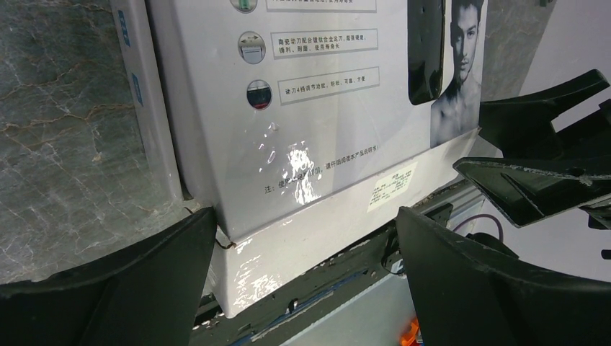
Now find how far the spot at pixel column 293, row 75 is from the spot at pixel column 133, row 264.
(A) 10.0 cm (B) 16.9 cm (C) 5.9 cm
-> (A)
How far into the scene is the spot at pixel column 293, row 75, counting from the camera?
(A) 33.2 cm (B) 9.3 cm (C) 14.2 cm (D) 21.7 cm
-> (C)
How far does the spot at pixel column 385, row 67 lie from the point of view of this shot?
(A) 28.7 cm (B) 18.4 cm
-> (B)
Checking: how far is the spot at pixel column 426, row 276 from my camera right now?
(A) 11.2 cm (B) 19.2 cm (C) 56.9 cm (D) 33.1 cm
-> (A)
